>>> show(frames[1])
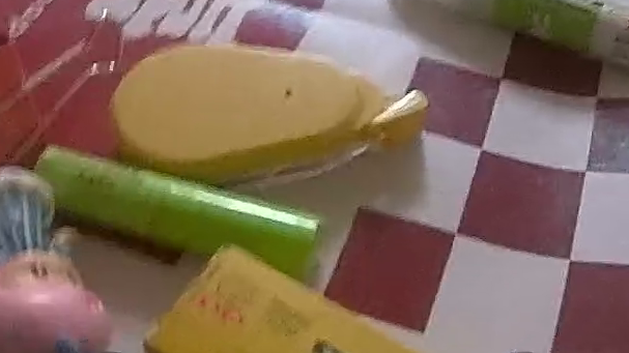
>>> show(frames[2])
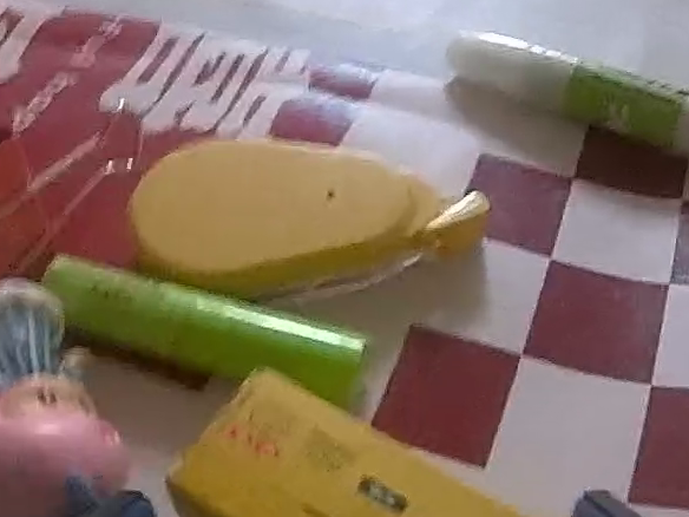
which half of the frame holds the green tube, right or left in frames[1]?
left

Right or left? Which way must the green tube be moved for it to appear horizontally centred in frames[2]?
right

